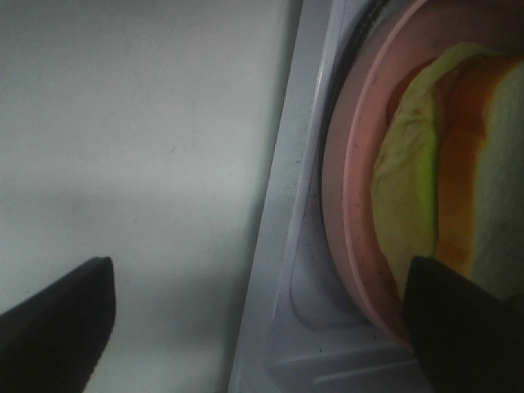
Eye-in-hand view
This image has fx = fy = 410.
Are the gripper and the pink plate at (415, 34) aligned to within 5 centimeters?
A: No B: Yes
A
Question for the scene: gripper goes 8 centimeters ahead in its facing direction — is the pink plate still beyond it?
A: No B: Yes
B
